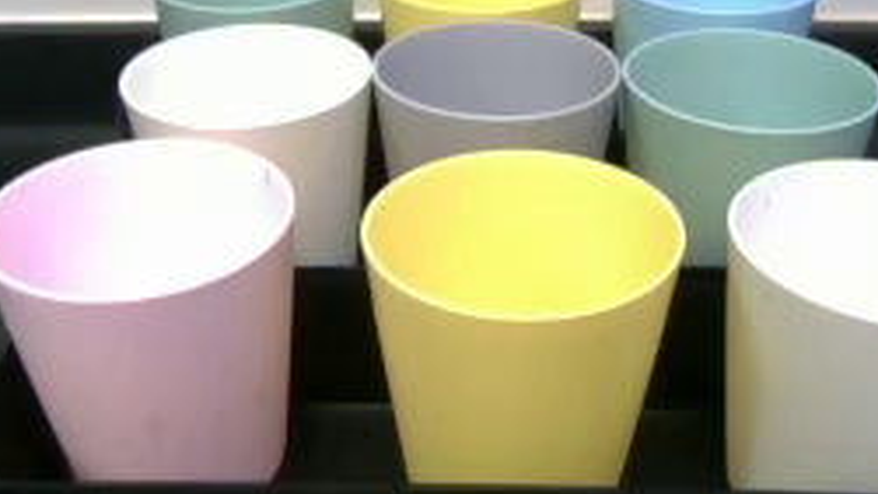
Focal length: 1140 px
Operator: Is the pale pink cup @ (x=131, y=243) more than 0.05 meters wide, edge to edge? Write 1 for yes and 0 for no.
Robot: 1
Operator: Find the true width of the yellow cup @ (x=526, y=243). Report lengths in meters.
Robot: About 0.066 meters across.
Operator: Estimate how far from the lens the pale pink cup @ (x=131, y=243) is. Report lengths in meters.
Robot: Roughly 0.300 meters from the viewpoint.
